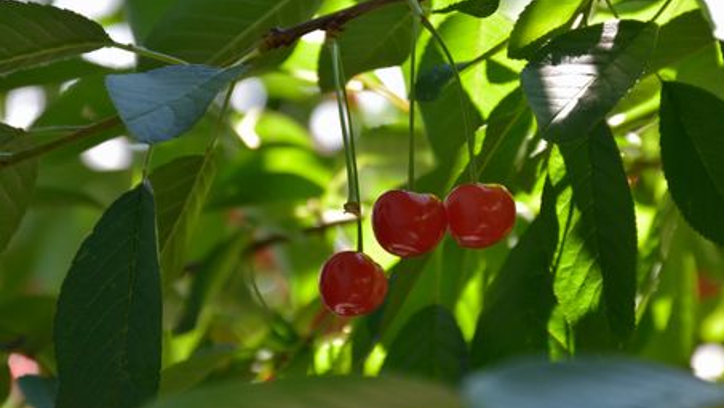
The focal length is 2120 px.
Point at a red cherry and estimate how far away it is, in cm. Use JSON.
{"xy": [408, 223], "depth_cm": 62.1}
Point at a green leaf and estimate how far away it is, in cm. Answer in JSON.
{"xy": [598, 236], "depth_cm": 61.2}
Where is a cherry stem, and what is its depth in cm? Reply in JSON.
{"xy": [347, 138], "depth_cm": 62.1}
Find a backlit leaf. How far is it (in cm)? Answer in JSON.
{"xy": [167, 98], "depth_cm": 55.0}
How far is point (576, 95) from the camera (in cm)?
56.3
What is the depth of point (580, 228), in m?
0.616
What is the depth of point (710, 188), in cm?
62.1
